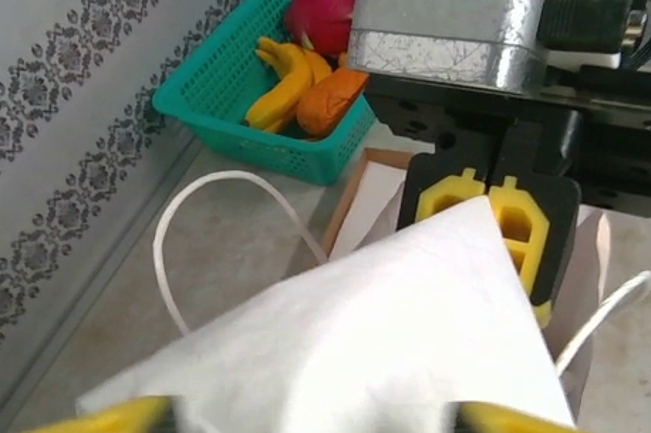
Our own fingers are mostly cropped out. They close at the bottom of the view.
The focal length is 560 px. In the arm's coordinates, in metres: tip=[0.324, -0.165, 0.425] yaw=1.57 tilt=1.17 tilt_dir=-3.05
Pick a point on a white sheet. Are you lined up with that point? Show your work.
White sheet: pixel (347, 361)
Going straight down, the gripper lands at: (315, 427)
Offset right in the image ≈ 0.006 m
Offset up in the image ≈ 0.011 m
Image right, in the arm's axes = (cos(yaw), sin(yaw)) = (cos(1.57), sin(1.57)) = (0.001, 1.000)
Image up, in the arm's axes = (-sin(yaw), cos(yaw)) = (-1.000, 0.001)
Move = offset right · image right + offset up · image up = 0.006 · (0.001, 1.000) + 0.011 · (-1.000, 0.001) = (-0.011, 0.006) m
New position = tip + move = (0.324, -0.165) + (-0.011, 0.006) = (0.313, -0.159) m
Distance to move = √((-0.011)² + 0.006²) = 0.013 m
Lined up (within 0.02 m)? 0.013 < 0.02, so yes
